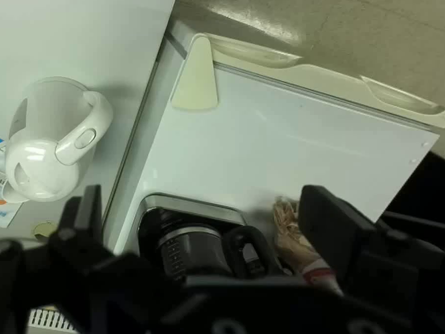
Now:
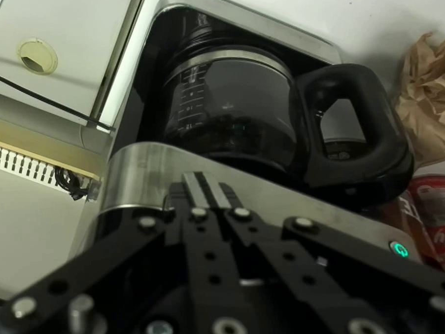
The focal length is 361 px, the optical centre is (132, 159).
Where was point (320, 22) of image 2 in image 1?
[227, 200]
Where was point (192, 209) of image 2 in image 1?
on the gripper
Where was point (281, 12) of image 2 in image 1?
[205, 198]
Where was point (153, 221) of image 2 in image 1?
on the gripper
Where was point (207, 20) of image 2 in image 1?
[171, 212]
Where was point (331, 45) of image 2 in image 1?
[236, 210]
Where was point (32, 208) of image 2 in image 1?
out of view
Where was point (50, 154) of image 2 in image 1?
hidden
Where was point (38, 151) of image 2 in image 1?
hidden
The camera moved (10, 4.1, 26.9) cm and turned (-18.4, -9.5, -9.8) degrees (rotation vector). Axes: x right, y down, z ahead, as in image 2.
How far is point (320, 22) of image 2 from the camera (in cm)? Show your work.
Same point in image 1: (227, 200)
Lens distortion: small
Corrected for the turn = (227, 200) rotated by (18.4, 9.5, 9.8) degrees = (297, 104)
Shift in y = 104 - 22 = 82 px
Pixels from centre = 104 - 159 = -55 px
Depth = (focal length × move down - pixels from centre × move ahead) / shift = (361 × 4.1 - (-55) × 26.9) / 82 = (1480.1 - (-1479.5)) / 82 = 2959.6 / 82 = 36.1 cm
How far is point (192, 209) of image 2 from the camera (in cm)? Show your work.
Same point in image 1: it moves with the camera, so can't triangulate
Depth ≈ 13.3 cm
